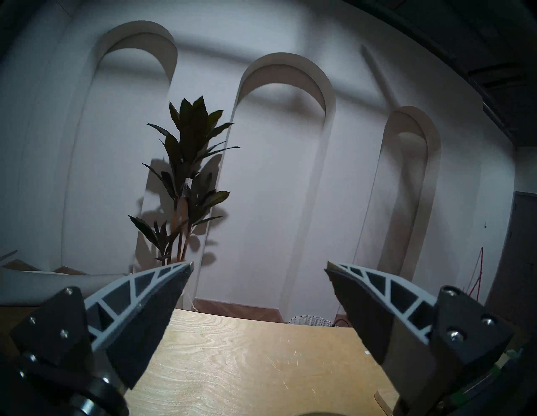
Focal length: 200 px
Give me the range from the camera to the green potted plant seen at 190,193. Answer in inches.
The camera is 53.6 inches from the green potted plant seen at 190,193.

